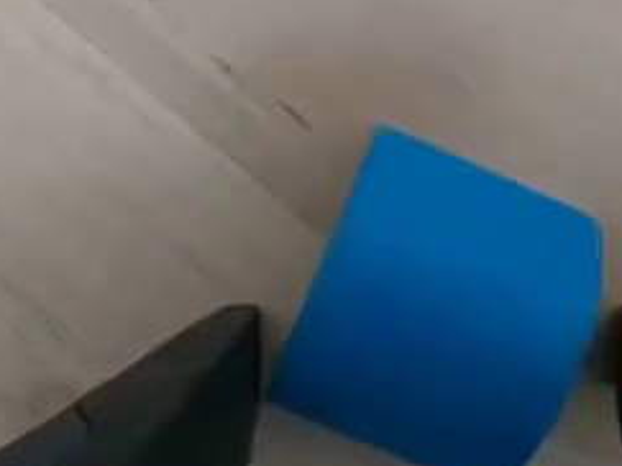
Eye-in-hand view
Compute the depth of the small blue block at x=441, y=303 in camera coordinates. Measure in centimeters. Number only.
8.1
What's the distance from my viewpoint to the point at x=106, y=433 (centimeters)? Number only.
7.1
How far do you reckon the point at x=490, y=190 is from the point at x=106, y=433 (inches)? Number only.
1.8
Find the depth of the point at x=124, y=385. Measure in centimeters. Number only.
8.2
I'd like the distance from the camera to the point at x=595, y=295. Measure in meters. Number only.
0.083
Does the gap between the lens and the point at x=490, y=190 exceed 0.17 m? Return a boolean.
false
